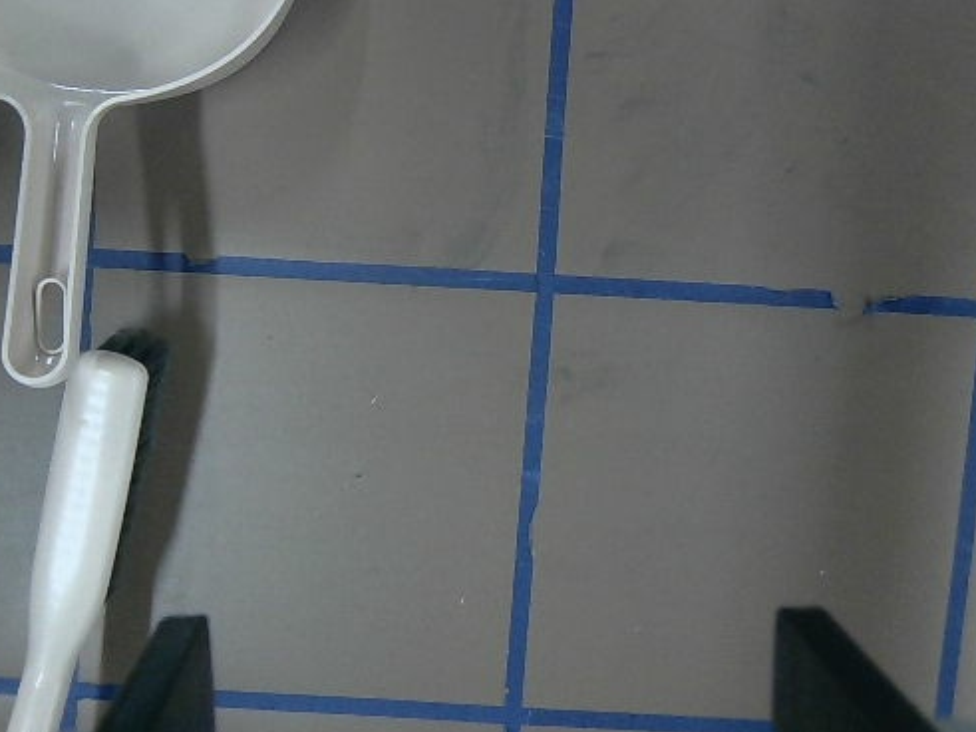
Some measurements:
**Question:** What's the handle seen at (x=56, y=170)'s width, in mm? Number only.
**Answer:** 30

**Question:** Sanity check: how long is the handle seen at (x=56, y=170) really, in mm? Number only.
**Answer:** 130

